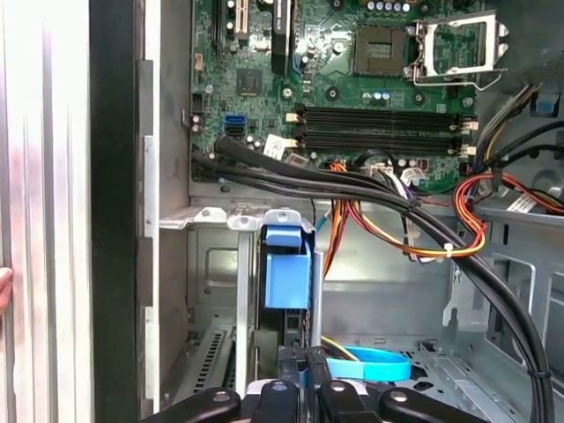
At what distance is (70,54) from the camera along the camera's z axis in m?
0.307

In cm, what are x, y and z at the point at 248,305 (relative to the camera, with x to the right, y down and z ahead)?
(-1.7, 4.5, 17.4)

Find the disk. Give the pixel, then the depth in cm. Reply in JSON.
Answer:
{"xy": [287, 268], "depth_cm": 16.7}

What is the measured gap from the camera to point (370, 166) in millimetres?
288

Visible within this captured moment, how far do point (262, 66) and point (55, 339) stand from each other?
0.320 metres

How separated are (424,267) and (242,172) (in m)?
0.204

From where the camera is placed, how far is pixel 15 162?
0.315 meters

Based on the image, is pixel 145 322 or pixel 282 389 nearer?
pixel 282 389

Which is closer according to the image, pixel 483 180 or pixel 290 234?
pixel 290 234

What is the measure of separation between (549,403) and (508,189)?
0.157 m

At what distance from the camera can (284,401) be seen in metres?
0.100

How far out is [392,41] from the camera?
0.294 m

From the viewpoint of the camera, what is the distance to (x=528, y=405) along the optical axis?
0.231m

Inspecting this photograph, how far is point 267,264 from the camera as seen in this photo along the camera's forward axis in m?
0.166

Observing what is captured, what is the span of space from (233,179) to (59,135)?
0.190m

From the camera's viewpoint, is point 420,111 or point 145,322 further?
point 420,111

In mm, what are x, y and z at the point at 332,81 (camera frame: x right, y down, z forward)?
(43, -114, 296)

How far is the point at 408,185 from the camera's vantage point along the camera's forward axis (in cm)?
29.5
